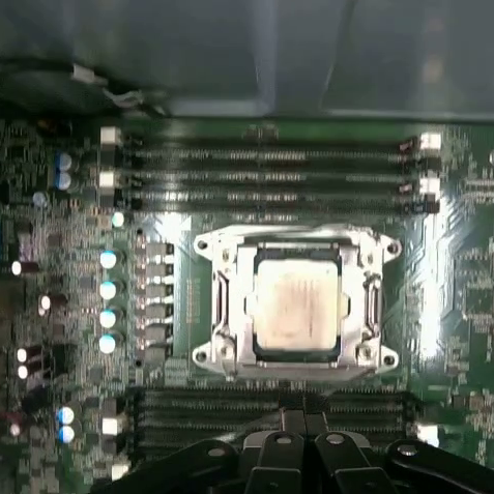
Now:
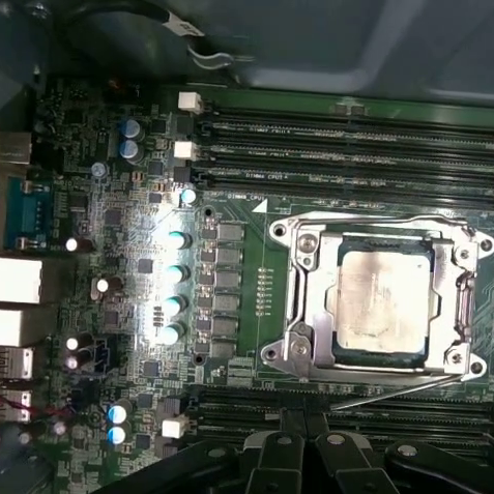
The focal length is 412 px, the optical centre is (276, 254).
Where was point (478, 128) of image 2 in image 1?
[379, 143]
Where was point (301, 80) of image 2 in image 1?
[215, 108]
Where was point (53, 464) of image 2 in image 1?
[14, 462]
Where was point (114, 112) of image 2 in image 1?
[51, 146]
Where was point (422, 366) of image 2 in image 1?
[336, 361]
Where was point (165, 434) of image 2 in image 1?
[105, 431]
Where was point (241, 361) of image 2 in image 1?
[176, 363]
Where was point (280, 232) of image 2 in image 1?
[203, 246]
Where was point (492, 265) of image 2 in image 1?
[400, 266]
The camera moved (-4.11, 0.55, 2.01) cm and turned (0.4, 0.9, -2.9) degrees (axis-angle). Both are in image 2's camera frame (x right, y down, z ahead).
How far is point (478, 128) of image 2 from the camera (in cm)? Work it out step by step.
Same point in image 1: (379, 143)
Lens distortion: small
Corrected for the turn = (379, 143) rotated by (-0.4, -0.9, 2.9) degrees = (377, 152)
Shift in x = 377 − 478 = -101 px
Pixels from centre = 377 − 276 = 101 px
Depth = (focal length × move right − pixels from centre × move ahead) / shift = (412 × (-4.11) − 101 × 2.01) / (-101) = (-1693.32 − 203.01) / (-101) = -1896.33 / (-101) = 18.8 cm
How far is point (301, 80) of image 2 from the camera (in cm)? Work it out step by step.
Same point in image 1: (215, 108)
Lens distortion: small
Corrected for the turn = (215, 108) rotated by (-0.4, -0.9, 2.9) degrees = (216, 108)
Shift in x = 216 − 301 = -85 px
Pixels from centre = 216 − 276 = -60 px
Depth = (focal length × move right − pixels from centre × move ahead) / shift = (412 × (-4.11) − (-60) × 2.01) / (-85) = (-1693.32 − (-120.6)) / (-85) = -1572.72 / (-85) = 18.5 cm
